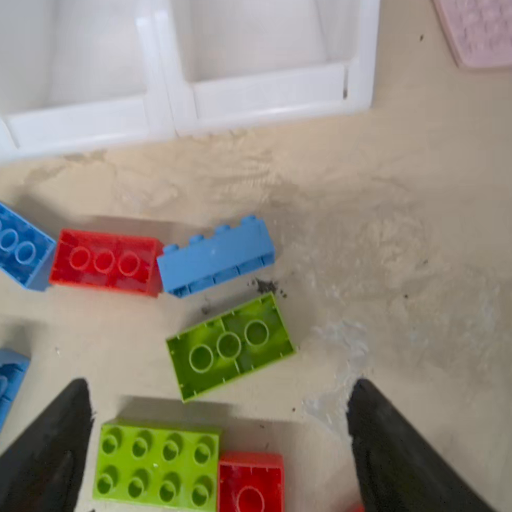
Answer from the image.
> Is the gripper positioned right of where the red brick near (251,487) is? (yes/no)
No.
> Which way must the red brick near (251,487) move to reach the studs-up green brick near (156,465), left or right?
Left.
